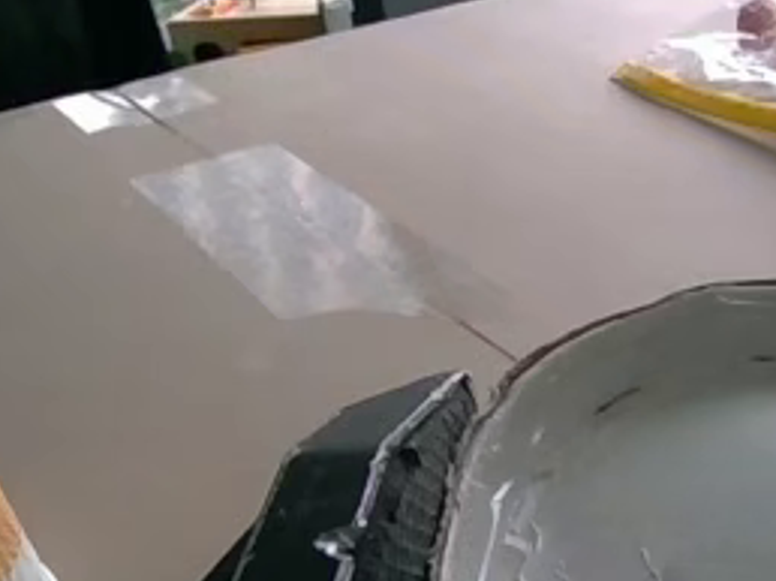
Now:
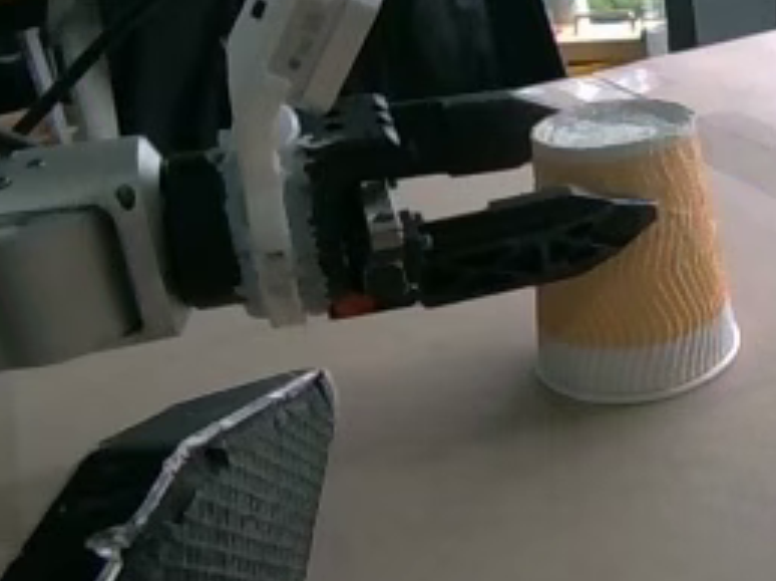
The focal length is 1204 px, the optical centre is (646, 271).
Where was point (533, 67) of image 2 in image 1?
[133, 59]
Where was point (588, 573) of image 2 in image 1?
out of view
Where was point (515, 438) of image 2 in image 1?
out of view
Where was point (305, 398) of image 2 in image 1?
on the gripper
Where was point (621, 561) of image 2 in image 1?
out of view
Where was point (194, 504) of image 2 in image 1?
on the gripper
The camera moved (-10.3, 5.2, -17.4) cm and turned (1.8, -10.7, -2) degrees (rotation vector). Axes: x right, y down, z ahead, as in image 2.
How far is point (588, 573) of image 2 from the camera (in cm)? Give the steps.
Match in image 1: out of view, so can't triangulate
Depth: about 31.4 cm
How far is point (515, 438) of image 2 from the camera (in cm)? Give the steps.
Match in image 1: out of view, so can't triangulate
Depth: about 37.6 cm
